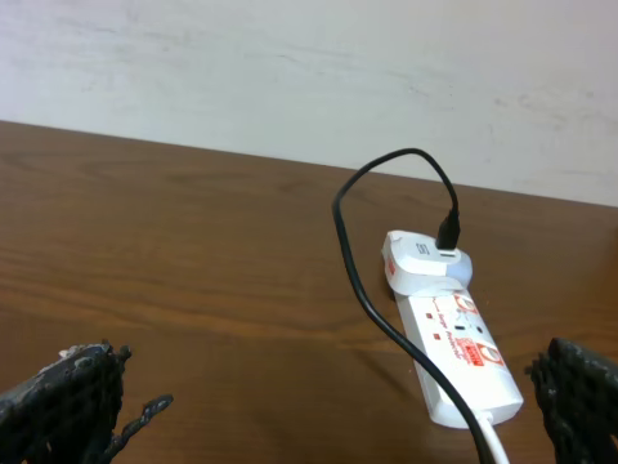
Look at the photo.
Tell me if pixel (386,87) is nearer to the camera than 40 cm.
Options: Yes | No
No

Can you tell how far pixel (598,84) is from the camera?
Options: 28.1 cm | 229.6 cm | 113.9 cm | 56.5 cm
56.5 cm

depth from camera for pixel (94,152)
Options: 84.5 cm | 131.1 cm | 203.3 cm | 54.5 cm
54.5 cm

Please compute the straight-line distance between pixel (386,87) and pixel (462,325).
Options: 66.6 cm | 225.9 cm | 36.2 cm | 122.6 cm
36.2 cm

